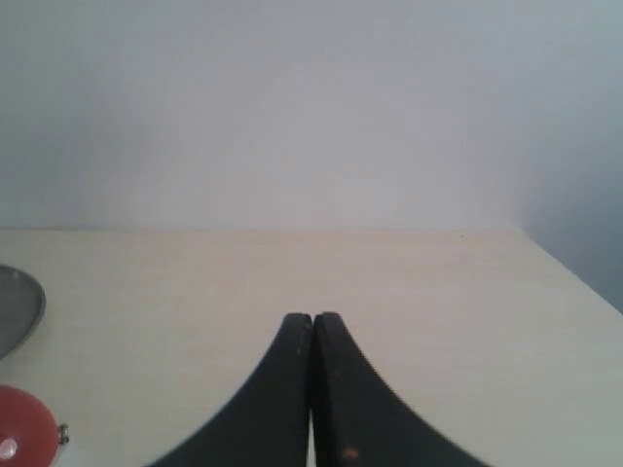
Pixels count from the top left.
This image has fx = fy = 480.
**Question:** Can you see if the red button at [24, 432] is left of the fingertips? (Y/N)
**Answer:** Y

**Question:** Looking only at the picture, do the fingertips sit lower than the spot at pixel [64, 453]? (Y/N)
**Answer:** N

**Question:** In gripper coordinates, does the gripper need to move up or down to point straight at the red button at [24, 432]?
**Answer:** Down

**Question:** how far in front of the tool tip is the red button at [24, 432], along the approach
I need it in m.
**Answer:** Roughly 0.05 m

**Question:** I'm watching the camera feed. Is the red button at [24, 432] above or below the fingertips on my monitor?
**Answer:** Below

